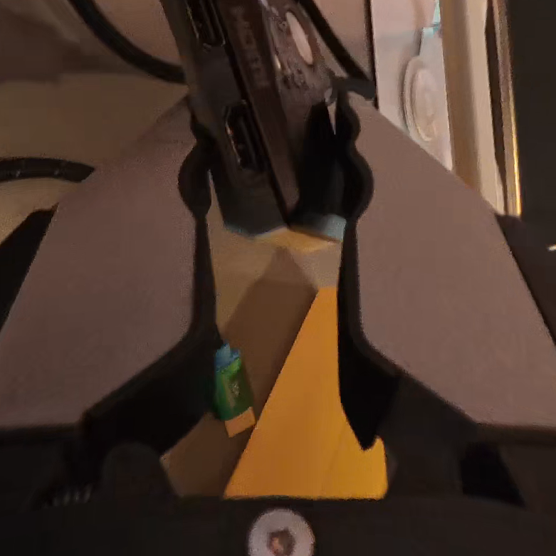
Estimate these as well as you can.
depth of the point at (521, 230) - 9.2 cm
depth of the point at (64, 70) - 19.9 cm
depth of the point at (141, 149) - 10.7 cm
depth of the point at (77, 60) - 20.2 cm
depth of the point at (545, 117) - 34.3 cm
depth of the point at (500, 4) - 32.4 cm
